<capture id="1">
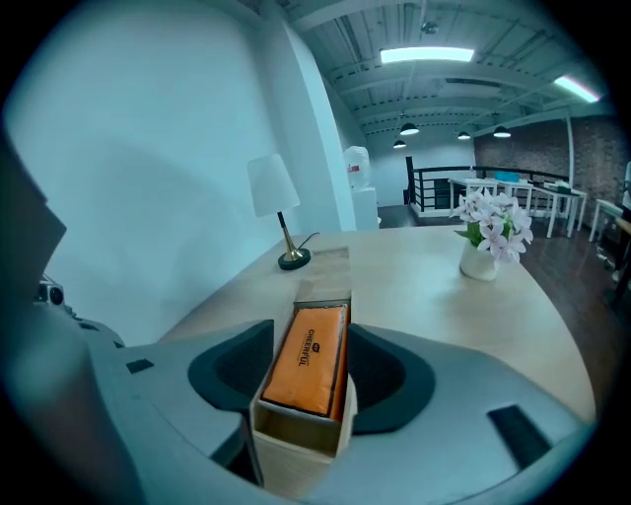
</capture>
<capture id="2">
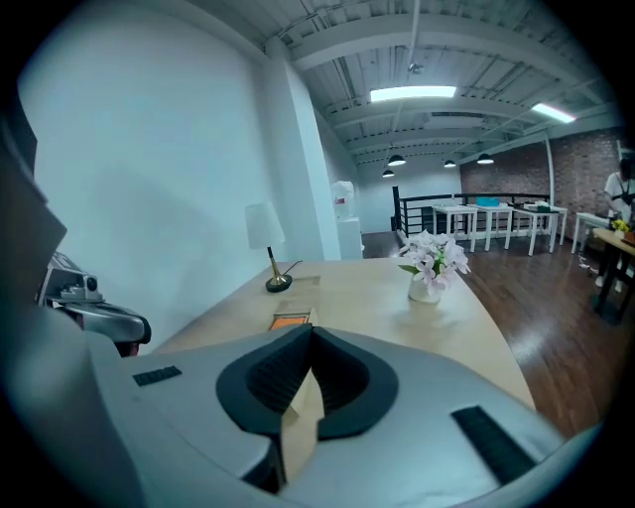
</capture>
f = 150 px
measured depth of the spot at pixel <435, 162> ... 377.2 cm
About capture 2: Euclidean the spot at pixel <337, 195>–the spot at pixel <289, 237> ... 85.6 cm
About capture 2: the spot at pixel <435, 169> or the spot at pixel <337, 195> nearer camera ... The spot at pixel <337, 195>
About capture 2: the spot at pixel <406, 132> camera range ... 309.1 cm
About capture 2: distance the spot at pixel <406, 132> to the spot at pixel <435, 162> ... 166.4 cm
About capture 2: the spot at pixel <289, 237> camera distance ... 123.5 cm
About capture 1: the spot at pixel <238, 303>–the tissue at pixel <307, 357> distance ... 35.1 cm
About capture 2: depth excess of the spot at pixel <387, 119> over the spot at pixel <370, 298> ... 212.1 cm
